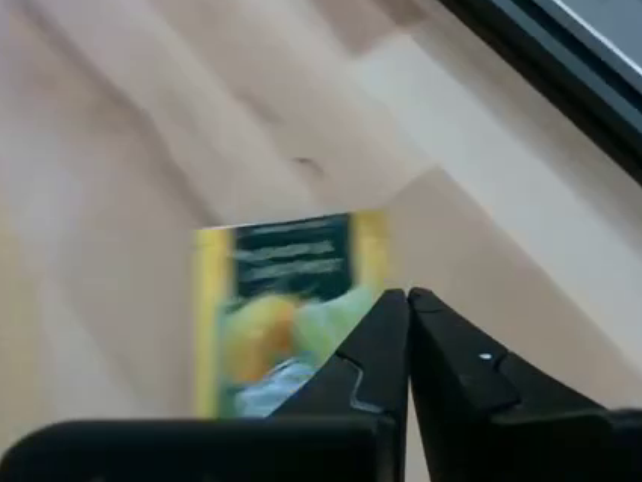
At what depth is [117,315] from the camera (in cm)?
16.8

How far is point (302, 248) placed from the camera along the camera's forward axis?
17.3 centimetres

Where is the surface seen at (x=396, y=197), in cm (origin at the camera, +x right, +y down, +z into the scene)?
(2.8, -1.6, 17.7)

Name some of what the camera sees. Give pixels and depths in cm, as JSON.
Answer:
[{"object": "green-and-yellow tea sachet", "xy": [284, 290], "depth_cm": 16.8}]

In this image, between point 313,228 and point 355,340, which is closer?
point 355,340

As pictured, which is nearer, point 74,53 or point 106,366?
point 106,366

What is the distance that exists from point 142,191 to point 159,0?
0.087 m

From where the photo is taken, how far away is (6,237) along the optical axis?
0.578 ft

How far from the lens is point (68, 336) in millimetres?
165

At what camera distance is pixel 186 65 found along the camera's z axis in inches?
7.79

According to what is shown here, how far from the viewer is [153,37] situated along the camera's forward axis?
8.01 inches

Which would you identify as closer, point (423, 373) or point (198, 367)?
point (423, 373)

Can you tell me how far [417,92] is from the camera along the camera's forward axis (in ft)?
0.619

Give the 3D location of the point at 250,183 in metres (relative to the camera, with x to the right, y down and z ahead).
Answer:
(-0.025, -0.021, 0.181)

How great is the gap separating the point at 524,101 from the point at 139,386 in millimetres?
171

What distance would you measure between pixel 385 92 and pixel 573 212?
0.084m

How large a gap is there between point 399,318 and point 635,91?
0.151 metres

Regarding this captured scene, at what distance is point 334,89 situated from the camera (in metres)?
0.191
